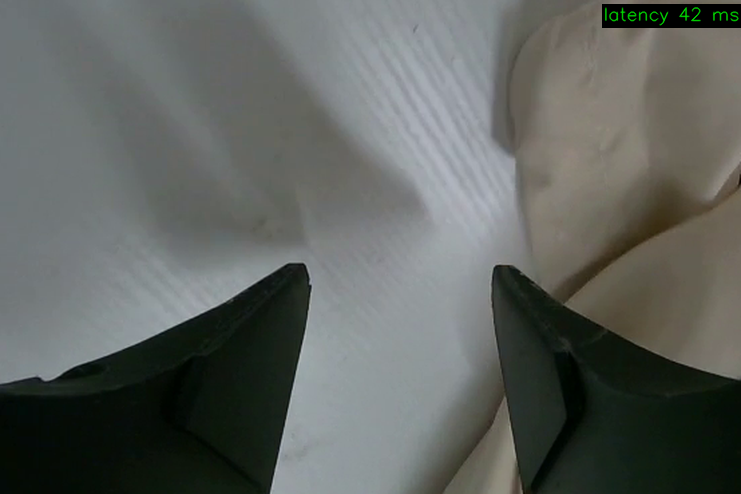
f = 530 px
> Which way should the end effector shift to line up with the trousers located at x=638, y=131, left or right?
right
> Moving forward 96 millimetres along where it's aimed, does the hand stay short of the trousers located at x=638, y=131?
no
